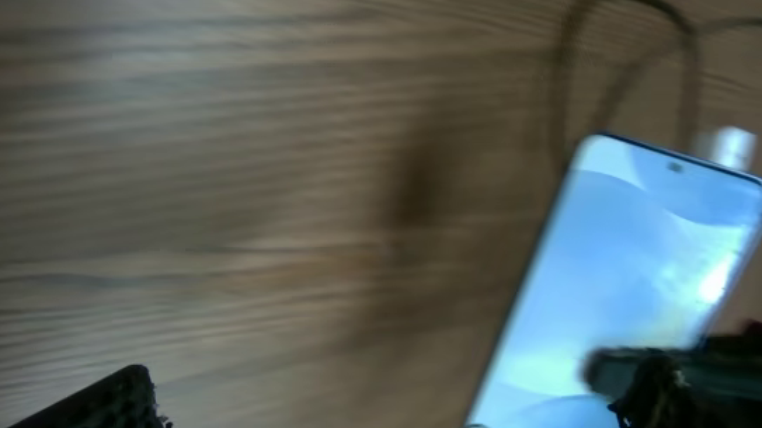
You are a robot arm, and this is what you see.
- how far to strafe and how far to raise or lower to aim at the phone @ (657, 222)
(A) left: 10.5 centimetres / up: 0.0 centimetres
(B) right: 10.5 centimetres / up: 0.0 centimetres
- B
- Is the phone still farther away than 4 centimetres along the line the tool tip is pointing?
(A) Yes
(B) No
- A
